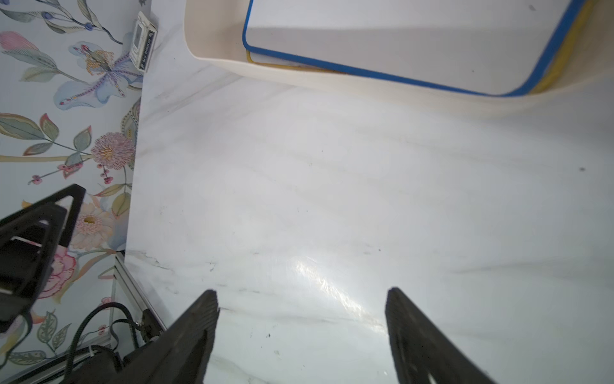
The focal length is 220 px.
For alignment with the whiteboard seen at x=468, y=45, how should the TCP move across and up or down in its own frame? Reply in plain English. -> You'd move 0.131 metres right and 0.104 metres up.
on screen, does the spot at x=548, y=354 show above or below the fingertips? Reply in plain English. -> The spot at x=548, y=354 appears below the fingertips in the image.
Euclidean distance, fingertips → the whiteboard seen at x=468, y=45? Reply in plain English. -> About 0.217 metres.
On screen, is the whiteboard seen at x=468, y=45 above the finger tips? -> Yes.
